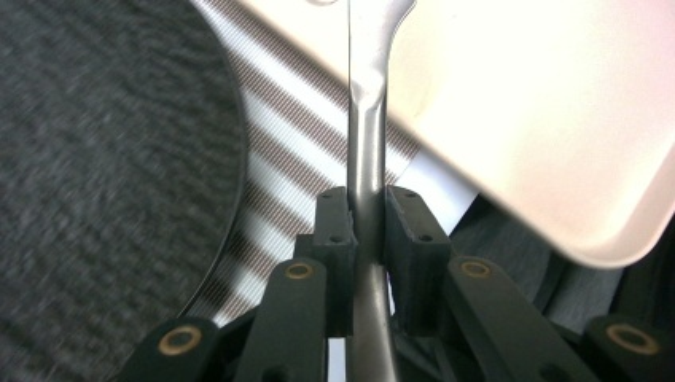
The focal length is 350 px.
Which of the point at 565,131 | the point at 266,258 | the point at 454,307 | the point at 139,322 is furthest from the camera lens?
the point at 565,131

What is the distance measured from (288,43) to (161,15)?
0.196 ft

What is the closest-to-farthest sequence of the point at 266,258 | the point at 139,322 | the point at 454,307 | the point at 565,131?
the point at 454,307, the point at 139,322, the point at 266,258, the point at 565,131

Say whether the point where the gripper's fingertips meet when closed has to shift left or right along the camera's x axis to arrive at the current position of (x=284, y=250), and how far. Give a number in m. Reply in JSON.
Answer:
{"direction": "left", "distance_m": 0.035}

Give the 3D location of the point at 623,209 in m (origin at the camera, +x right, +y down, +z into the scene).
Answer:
(0.153, 0.010, 0.183)

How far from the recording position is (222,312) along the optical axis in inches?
6.23

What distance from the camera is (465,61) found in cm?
18.6

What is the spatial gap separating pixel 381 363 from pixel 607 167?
0.585 feet

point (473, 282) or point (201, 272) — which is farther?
point (201, 272)

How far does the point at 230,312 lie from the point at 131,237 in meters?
0.054

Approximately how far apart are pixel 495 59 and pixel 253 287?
174 mm

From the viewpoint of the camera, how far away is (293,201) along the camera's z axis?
169 millimetres

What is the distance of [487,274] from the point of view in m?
0.070

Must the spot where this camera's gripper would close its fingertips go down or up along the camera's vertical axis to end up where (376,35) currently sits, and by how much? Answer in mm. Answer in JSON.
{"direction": "up", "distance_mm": 49}

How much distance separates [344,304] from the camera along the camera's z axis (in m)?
0.073

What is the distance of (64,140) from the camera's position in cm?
15.4

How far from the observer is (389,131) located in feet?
0.584

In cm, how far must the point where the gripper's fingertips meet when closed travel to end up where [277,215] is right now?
6.6

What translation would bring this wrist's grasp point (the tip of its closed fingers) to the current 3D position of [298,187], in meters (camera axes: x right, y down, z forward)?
(-0.029, -0.010, 0.057)

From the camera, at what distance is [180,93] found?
15.5 centimetres

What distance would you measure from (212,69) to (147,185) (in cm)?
5.9

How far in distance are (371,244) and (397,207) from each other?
0.045 ft

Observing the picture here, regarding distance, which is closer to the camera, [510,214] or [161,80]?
[161,80]

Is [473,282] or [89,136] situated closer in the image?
[473,282]

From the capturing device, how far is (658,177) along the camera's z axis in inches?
7.34

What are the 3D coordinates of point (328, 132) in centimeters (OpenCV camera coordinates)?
(-0.4, -3.0, 17.6)

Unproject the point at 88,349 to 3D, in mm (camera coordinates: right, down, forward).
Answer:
(-97, 62, 134)
